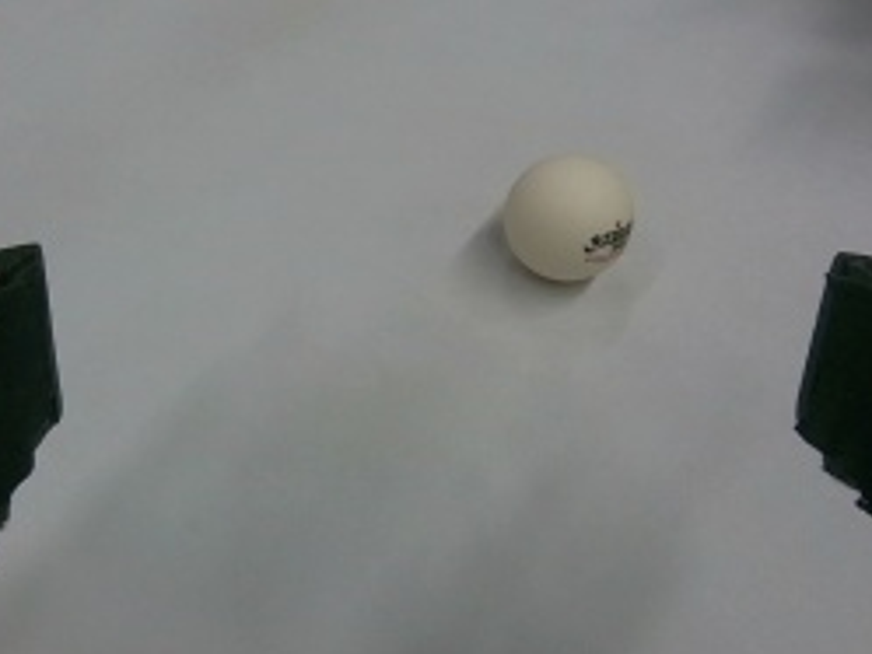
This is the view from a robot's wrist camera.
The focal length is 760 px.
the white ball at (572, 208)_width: 0.038 meters
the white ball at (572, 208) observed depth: 0.224 meters
